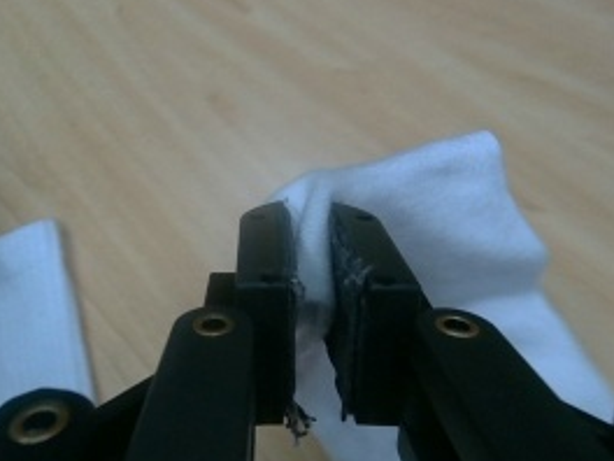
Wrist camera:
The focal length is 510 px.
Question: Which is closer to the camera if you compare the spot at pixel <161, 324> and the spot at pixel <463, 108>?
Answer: the spot at pixel <161, 324>

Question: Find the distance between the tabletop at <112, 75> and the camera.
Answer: 249mm

